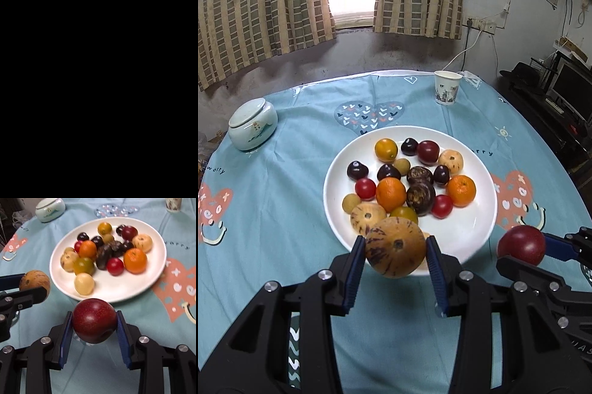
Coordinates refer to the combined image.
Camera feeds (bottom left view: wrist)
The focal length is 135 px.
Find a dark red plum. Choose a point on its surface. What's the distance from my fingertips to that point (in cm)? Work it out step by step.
Where the fingertips would meet: pixel (96, 317), depth ≈ 12.9 cm
Dark red plum: pixel (94, 320), depth ≈ 9.7 cm
Ahead = object depth - fingertip depth = 9.7 - 12.9 = -3.2 cm
Right of the fingertips ≈ -0.2 cm
Down from the fingertips ≈ -0.7 cm
Straight-line distance = √(ahead² + right² + down²) = √((-3.2)² + (-0.2)² + (-0.7)²) = 3.3 cm
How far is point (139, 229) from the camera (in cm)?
30.5
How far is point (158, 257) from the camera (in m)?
0.243
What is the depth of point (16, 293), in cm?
11.0
